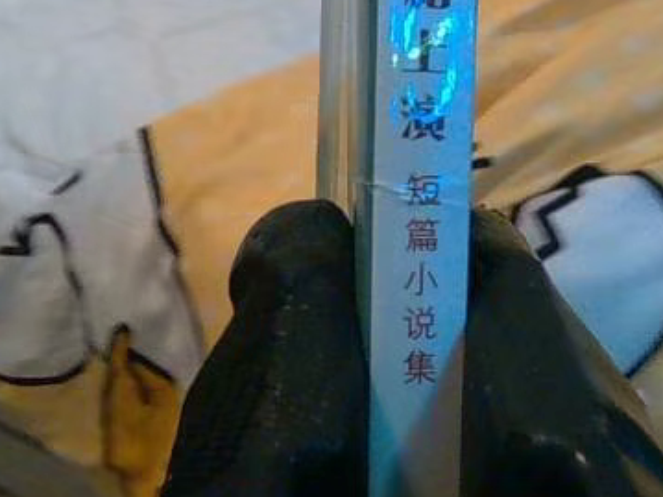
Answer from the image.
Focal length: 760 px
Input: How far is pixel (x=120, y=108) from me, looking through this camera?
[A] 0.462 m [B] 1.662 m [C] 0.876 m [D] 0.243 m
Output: A
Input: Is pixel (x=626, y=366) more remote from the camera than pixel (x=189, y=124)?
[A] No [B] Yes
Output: A
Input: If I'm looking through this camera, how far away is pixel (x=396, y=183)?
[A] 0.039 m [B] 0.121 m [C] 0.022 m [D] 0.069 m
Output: D
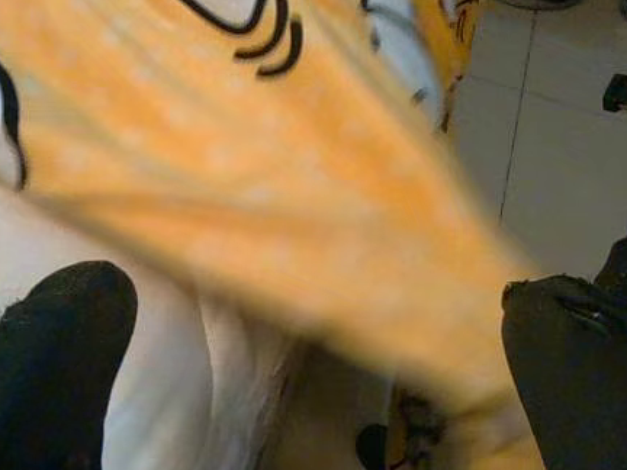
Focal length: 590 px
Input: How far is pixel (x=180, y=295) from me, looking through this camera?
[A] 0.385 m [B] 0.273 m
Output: B
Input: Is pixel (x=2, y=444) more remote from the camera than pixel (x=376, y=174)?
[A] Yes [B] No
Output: B
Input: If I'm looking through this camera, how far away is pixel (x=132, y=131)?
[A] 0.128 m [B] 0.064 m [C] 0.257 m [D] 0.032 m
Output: C
